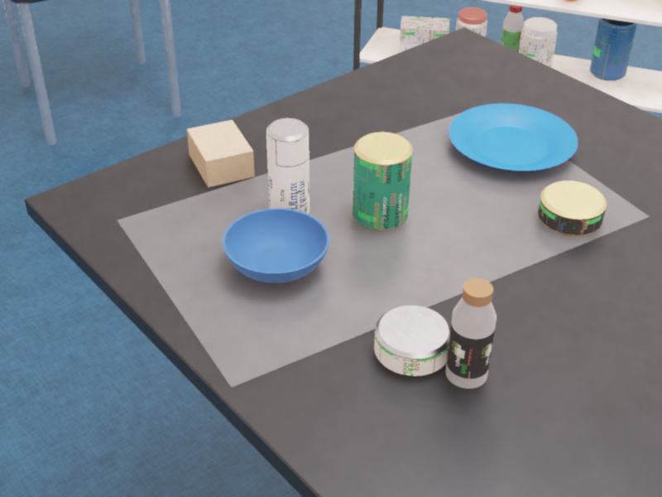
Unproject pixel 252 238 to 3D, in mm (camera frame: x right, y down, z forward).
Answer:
(-100, -13, 1189)

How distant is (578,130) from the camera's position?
1.431 meters

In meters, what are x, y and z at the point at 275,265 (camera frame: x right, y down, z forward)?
(-0.068, 0.021, 1.162)

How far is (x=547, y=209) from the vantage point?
47.87 inches

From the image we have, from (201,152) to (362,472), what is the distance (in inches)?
21.83

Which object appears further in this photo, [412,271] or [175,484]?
[175,484]

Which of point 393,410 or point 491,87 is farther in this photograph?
point 491,87

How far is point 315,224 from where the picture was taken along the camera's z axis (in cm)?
117.8

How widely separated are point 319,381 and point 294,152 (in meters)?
0.305

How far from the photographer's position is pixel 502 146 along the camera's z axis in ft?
4.542

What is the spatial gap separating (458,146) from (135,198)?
0.466 meters

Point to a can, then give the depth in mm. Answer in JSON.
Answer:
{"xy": [381, 180], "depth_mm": 1172}

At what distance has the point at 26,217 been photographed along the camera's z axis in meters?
2.435

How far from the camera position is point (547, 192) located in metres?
1.236

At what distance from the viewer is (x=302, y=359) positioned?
104.0 cm

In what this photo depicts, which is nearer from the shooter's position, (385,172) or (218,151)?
(385,172)

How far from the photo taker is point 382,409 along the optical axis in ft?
3.224

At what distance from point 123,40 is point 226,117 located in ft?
2.164
